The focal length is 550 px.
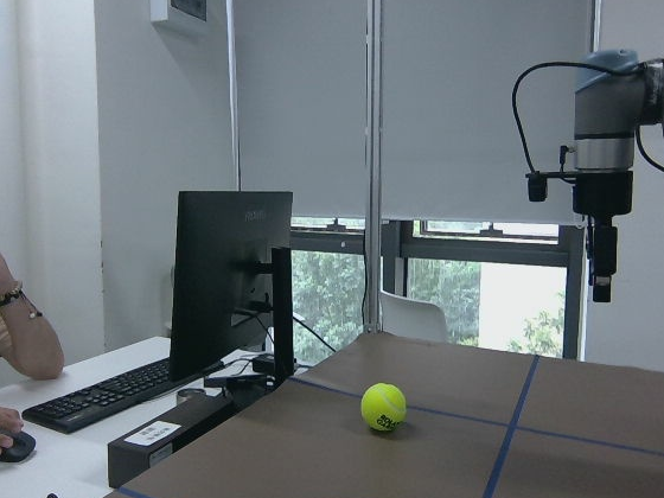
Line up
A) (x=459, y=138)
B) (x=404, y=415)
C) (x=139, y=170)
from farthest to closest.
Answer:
(x=459, y=138) > (x=139, y=170) > (x=404, y=415)

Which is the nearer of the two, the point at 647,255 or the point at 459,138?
the point at 647,255

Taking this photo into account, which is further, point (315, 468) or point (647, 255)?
point (647, 255)

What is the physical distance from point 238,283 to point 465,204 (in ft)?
5.080

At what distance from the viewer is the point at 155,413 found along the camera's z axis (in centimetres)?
110.1

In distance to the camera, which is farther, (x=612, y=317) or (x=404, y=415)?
(x=612, y=317)

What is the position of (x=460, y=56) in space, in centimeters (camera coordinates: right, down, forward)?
(54.8, -82.1, 232.8)

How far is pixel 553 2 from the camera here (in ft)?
7.140

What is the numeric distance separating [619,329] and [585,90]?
1.692 metres

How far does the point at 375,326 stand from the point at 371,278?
0.122 metres

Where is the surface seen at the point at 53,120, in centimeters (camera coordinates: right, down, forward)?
(-105.2, -48.7, 209.1)

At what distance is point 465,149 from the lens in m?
2.373

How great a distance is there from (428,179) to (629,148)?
1.774 metres

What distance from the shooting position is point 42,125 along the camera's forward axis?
211.1 centimetres

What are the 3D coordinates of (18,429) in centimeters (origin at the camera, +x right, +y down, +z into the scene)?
(-52.8, 30.5, 93.5)

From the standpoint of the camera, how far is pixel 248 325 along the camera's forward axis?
1146 mm

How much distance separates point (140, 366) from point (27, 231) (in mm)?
1214

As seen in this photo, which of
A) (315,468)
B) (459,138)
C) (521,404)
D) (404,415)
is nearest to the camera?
(315,468)

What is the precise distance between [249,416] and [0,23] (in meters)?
1.910

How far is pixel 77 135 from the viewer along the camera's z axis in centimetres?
206.1

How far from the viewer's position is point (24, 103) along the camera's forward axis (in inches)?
83.80

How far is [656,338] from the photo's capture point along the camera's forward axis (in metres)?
2.053

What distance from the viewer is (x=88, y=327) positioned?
2.149 m
